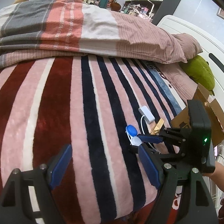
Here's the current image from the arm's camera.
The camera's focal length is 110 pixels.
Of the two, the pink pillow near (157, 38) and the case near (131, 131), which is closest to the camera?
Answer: Closer: the case
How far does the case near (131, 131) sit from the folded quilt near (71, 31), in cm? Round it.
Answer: I'd say 41 cm.
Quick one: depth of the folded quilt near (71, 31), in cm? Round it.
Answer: Somewhere near 30 cm.
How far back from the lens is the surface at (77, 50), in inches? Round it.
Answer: Maybe 14 in.
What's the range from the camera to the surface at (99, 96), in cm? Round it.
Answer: Approximately 28 cm.
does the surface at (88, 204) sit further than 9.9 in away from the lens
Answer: No.
